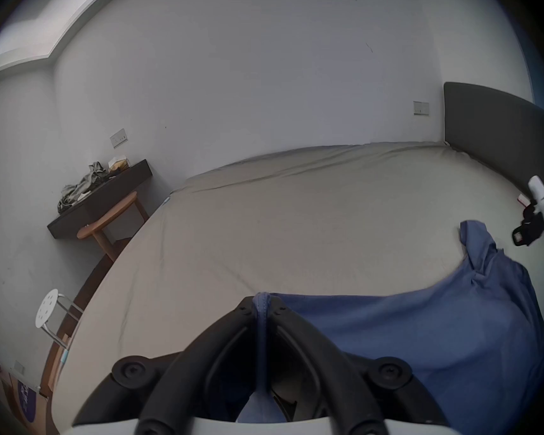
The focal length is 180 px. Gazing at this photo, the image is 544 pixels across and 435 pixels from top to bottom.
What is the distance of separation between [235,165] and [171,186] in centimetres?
53.5

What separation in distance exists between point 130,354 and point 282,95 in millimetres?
1238

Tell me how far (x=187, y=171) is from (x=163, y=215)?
0.53 m

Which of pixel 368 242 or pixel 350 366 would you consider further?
pixel 368 242

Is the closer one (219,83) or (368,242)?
(368,242)

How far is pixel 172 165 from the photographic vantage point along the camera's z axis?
3.612 ft

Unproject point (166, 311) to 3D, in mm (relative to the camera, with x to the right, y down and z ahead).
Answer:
(-229, 206, 314)

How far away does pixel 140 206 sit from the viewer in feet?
2.96

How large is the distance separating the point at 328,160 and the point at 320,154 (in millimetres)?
126

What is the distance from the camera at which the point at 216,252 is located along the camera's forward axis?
0.45 metres

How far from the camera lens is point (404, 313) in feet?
0.69

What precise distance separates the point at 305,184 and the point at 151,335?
66.4cm

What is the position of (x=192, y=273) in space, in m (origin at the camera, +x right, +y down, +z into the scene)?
(-0.194, 0.138, 0.401)

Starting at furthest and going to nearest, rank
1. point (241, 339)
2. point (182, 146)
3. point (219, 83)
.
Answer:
point (182, 146) > point (219, 83) > point (241, 339)

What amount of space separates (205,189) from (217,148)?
359 millimetres

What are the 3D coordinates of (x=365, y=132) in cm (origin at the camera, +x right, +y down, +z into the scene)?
(60.8, -54.9, 98.5)

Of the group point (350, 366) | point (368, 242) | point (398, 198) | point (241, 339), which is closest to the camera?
point (350, 366)

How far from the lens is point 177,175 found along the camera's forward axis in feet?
3.77

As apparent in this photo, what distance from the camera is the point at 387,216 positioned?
42.7 centimetres

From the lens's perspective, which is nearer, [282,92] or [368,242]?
[368,242]

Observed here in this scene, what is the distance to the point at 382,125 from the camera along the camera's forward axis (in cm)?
95.2

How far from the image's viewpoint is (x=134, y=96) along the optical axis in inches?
31.16

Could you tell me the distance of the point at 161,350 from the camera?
0.778ft
